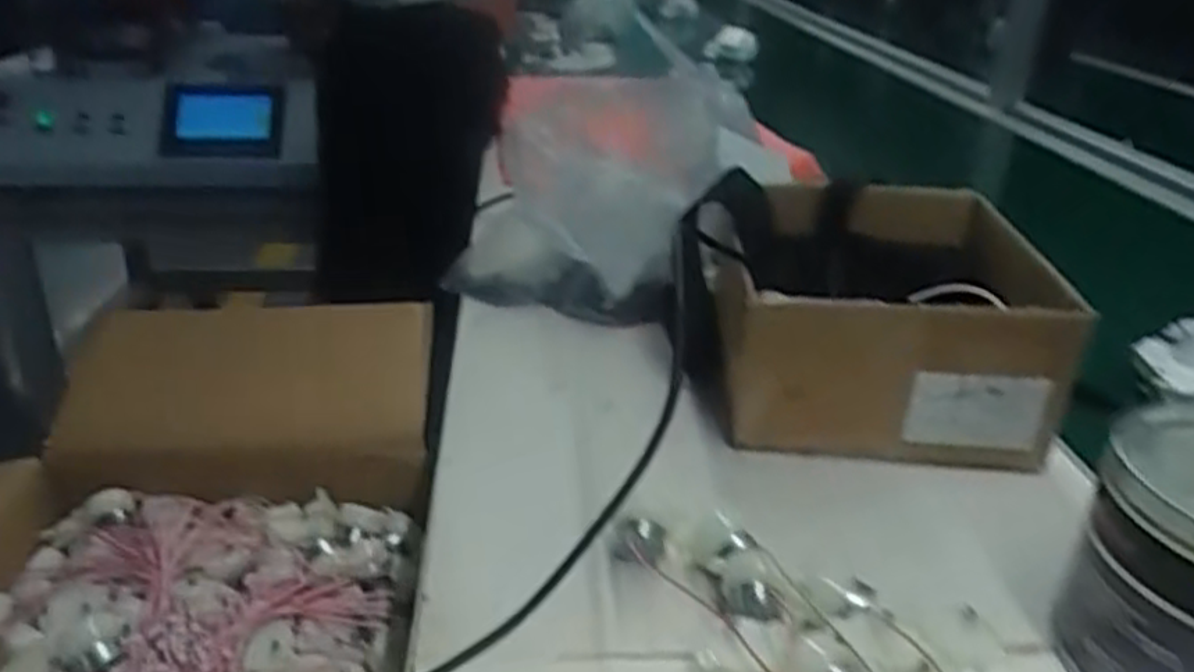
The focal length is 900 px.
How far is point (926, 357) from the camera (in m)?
0.55
